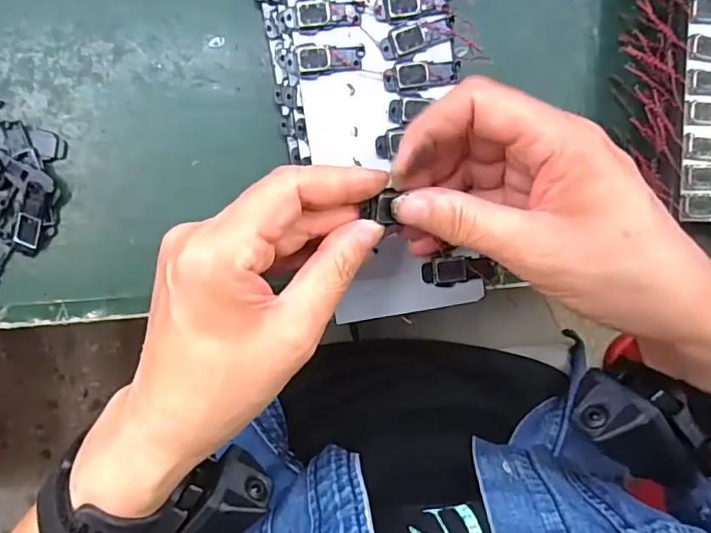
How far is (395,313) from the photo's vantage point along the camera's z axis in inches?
11.39

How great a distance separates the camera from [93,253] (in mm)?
299

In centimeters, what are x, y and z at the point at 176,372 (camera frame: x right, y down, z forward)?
(-6.6, 3.9, 19.9)

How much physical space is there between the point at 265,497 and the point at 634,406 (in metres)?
0.168

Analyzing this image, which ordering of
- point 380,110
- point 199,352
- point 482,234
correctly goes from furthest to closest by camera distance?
1. point 380,110
2. point 482,234
3. point 199,352

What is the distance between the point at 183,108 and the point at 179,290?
0.147 metres

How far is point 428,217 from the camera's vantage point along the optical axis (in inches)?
8.94

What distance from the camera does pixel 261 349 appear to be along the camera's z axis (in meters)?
0.201

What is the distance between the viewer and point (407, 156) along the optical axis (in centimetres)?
21.9

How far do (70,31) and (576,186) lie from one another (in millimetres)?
269

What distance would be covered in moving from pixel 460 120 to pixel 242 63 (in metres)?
0.146

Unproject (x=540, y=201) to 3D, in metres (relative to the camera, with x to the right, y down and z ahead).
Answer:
(0.071, -0.025, 0.213)

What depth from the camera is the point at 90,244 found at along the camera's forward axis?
297mm

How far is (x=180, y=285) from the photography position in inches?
7.47

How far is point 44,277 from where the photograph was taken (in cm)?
29.5

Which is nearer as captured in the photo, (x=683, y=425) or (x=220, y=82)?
(x=683, y=425)

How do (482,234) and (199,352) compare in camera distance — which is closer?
(199,352)

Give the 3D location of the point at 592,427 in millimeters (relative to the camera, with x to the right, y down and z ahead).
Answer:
(101, 69, 241)

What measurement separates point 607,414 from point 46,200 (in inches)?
11.53

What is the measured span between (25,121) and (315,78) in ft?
0.518

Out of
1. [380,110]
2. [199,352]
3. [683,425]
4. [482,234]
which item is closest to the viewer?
[199,352]

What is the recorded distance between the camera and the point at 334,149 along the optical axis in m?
0.281

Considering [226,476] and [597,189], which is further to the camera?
[226,476]
